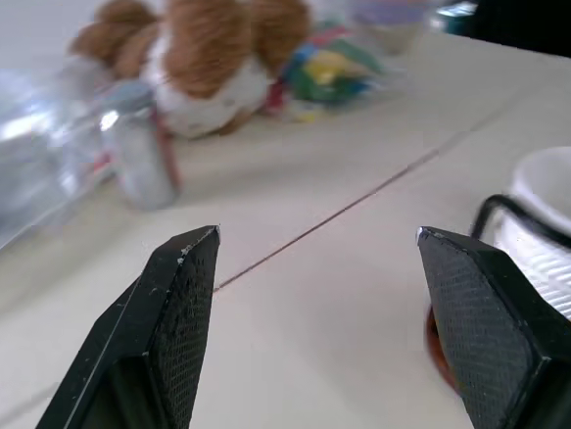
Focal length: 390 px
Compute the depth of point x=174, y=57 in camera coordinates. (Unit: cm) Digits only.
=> 36
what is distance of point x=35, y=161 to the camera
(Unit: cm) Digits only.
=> 32
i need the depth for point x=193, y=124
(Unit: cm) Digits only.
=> 41
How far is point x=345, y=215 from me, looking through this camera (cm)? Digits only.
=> 34
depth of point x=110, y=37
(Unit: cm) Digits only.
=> 41
